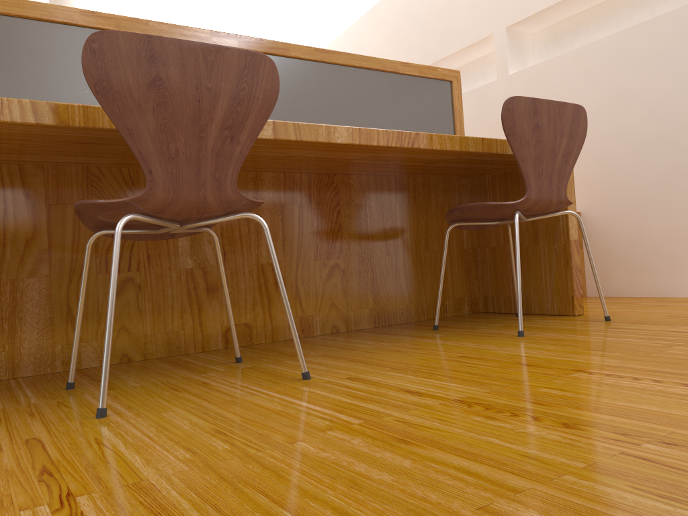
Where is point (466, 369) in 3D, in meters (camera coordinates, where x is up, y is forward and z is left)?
(-0.23, 1.24, -0.26)

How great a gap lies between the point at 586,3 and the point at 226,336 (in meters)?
2.48

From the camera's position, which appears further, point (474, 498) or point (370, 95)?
point (370, 95)

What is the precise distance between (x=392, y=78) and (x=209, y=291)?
3.67 ft

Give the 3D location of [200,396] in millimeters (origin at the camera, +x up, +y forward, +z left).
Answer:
(-268, 1155, 278)

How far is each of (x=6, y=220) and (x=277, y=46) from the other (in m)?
1.03

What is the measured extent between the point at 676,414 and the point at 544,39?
2.94 m

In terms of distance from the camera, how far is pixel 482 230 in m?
2.44

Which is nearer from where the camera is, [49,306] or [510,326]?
[49,306]

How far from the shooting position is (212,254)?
185cm

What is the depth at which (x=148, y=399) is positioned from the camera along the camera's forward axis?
1.16 metres

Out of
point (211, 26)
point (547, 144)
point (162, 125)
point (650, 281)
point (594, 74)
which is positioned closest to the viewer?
point (162, 125)

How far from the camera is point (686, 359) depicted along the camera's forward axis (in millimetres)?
1186

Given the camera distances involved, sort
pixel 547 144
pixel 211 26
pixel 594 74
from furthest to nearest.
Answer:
pixel 211 26 → pixel 594 74 → pixel 547 144

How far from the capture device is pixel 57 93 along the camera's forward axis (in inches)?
65.9

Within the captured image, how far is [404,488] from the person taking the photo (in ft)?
2.01

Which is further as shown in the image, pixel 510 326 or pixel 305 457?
pixel 510 326

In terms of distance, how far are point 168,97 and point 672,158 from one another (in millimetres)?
2230

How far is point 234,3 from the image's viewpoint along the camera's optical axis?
6.25 meters

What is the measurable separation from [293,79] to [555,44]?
72.4 inches

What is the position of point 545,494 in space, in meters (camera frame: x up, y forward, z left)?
(-0.23, 0.57, -0.19)

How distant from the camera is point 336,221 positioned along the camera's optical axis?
2.10m

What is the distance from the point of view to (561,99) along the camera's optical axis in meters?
2.98
